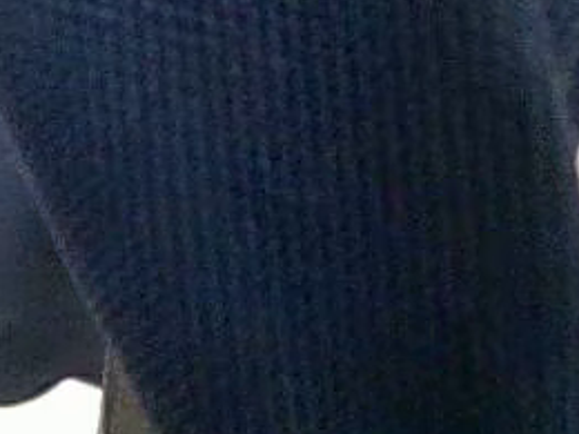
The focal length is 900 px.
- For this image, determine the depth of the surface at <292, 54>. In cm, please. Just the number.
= 5.8
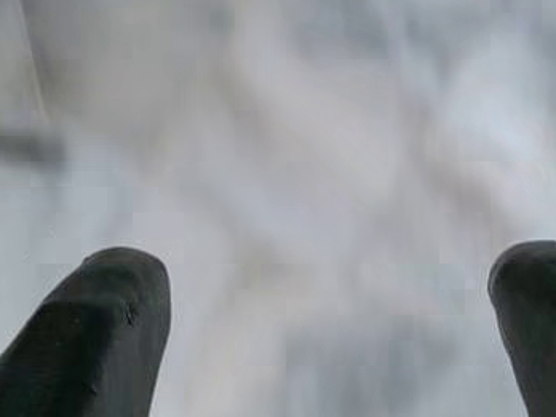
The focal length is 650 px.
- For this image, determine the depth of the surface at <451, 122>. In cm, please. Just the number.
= 72.7
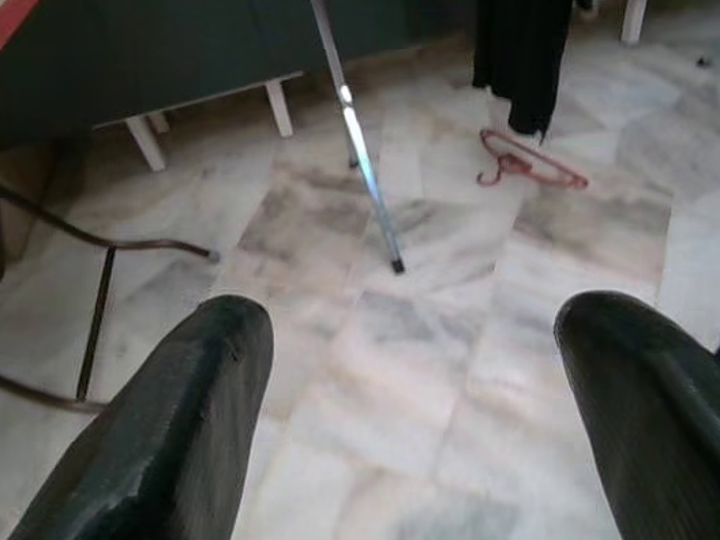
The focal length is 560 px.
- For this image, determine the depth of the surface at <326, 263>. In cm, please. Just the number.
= 120.5
